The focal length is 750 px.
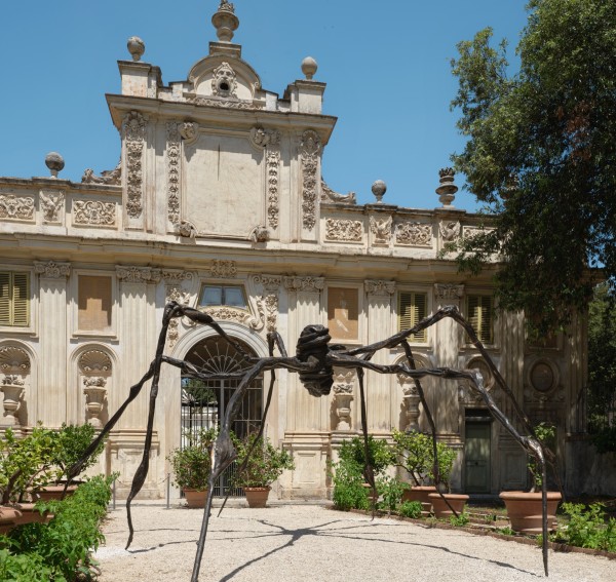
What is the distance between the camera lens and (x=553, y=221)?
1650cm

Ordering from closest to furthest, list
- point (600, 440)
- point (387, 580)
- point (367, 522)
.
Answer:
point (387, 580), point (367, 522), point (600, 440)

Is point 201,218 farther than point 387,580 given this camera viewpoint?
Yes

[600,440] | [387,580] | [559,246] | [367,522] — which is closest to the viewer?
[387,580]

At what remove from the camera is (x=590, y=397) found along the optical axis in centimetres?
2400

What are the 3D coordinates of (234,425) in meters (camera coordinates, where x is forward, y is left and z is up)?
(21.36, 2.09, -3.82)

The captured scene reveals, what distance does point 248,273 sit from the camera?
19.2 metres

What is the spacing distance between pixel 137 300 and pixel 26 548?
12.2 m

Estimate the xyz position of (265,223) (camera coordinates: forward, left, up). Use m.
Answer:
(19.34, 1.10, 1.75)

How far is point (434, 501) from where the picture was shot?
46.7ft

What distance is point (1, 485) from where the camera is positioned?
33.1 feet

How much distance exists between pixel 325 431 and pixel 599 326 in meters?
14.5

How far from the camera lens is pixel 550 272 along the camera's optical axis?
17000 millimetres

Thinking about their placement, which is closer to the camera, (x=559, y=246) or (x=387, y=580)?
(x=387, y=580)

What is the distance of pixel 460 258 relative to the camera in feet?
62.0

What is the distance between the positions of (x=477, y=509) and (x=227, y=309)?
764cm

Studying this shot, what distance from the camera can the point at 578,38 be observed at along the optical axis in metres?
15.2

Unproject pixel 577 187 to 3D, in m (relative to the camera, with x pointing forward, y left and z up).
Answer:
(16.22, -5.82, 2.24)

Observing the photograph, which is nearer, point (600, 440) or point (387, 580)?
point (387, 580)

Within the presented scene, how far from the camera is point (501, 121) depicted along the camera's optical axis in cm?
1686

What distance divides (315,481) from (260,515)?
3.77 meters

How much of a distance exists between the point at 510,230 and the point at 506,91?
334 centimetres

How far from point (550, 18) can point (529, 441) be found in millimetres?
10773
